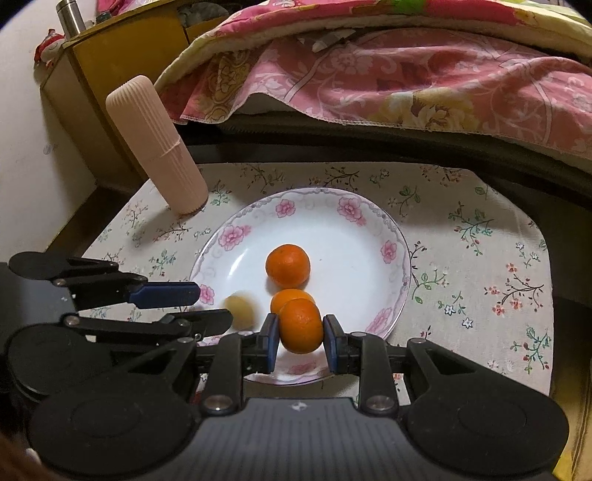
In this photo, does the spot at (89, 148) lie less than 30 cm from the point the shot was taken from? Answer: no
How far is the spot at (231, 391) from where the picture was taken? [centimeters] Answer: From the lens, the spot at (231, 391) is about 6 cm away.
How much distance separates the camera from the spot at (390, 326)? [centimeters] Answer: The camera sees the spot at (390, 326) at a depth of 16 cm.
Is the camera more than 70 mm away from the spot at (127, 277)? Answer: yes
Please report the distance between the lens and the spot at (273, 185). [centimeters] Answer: The z-distance from the camera to the spot at (273, 185) is 33 cm.
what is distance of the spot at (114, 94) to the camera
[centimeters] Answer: The spot at (114, 94) is at a depth of 20 cm.
